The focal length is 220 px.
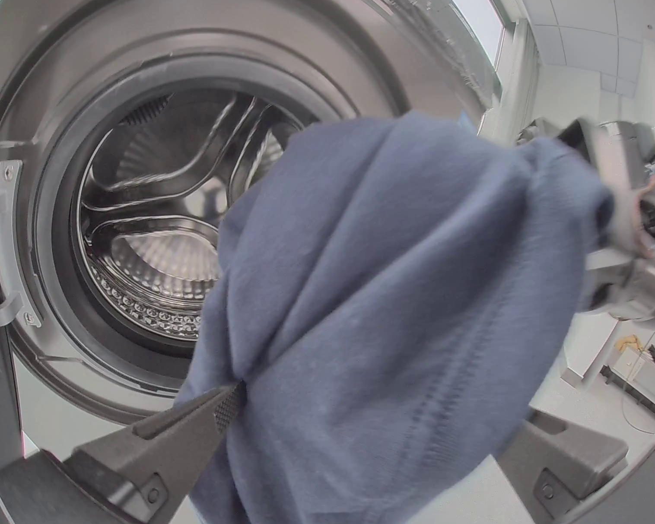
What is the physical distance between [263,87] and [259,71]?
0.013 meters

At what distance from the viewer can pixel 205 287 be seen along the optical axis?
1.538ft

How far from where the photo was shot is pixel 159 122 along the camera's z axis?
0.303 m

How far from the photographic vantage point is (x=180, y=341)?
24.8cm

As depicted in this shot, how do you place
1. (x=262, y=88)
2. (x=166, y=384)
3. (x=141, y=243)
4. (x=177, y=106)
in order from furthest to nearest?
(x=141, y=243), (x=177, y=106), (x=166, y=384), (x=262, y=88)

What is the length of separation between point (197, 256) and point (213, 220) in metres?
0.085

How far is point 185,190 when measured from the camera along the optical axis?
0.356m

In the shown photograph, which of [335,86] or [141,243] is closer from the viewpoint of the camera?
[335,86]

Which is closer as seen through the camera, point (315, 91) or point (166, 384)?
point (315, 91)

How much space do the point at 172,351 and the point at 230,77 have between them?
11.12 inches

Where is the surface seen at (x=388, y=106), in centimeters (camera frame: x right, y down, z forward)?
(5.6, -15.3, 18.8)

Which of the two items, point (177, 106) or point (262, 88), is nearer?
point (262, 88)

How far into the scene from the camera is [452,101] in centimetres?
21.6

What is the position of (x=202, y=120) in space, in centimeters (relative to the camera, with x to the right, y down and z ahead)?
(-22.6, -25.2, 33.7)

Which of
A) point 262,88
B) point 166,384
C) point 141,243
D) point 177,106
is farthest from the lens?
point 141,243

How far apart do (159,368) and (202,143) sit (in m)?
0.359

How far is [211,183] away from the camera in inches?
14.87

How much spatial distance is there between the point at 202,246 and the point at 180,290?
10.7cm

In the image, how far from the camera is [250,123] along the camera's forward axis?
38.0 centimetres

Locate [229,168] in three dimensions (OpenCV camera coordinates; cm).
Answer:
(-18.2, -17.3, 38.4)

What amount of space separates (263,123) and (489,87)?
15.60 inches

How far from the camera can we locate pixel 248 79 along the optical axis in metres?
0.126

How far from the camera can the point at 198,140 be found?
344mm
